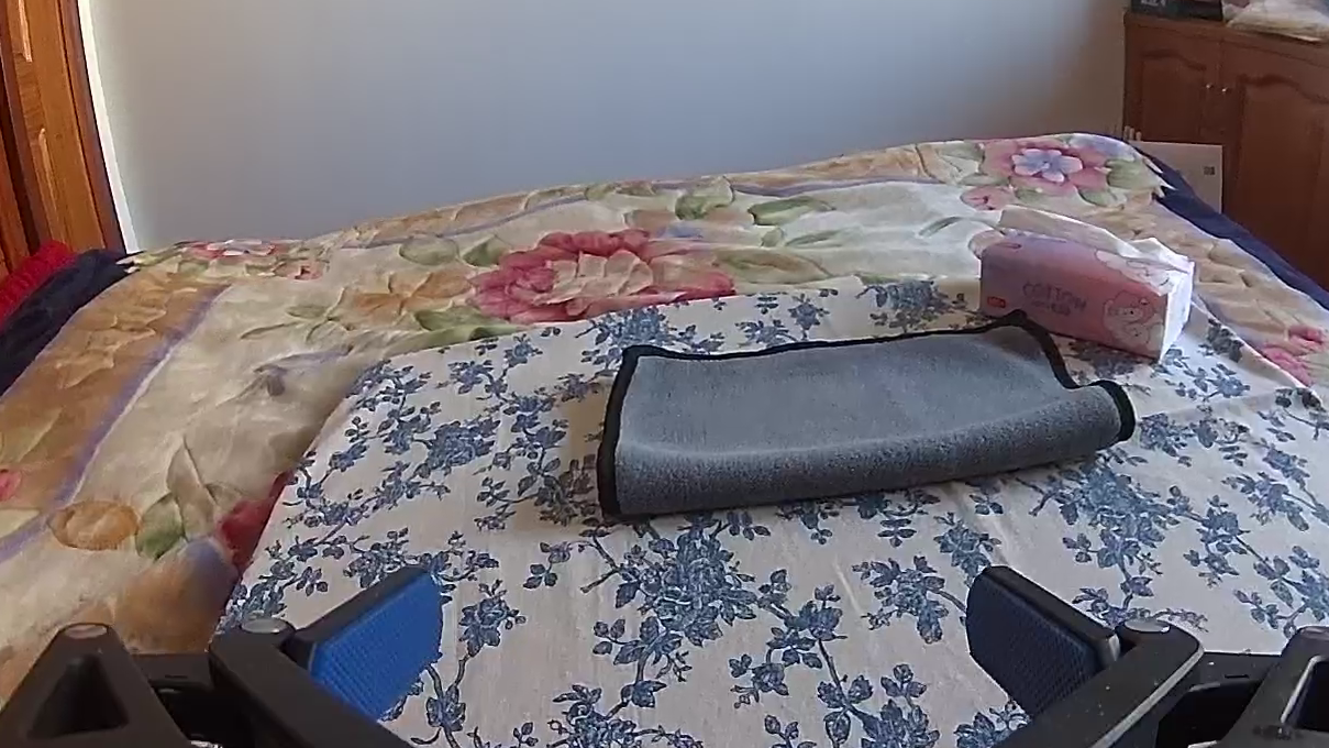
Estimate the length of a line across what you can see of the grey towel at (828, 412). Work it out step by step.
Real span ≈ 29.3 cm
Edge pixels: (602, 436), (1114, 382)
Span in pixels = √((1114 - 602)² + (436 - 382)²) = 515 px
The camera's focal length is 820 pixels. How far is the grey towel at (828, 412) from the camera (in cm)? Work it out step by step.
Depth = focal length × real span / span in pixels = 820 × 29.3 / 515 = 46.7 cm
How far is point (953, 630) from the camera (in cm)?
31.9
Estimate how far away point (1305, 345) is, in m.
0.570
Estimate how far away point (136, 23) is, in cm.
141.5
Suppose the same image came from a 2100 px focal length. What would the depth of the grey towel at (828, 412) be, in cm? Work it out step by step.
Depth = focal length × real span / span in pixels = 2100 × 29.3 / 515 = 119.5 cm
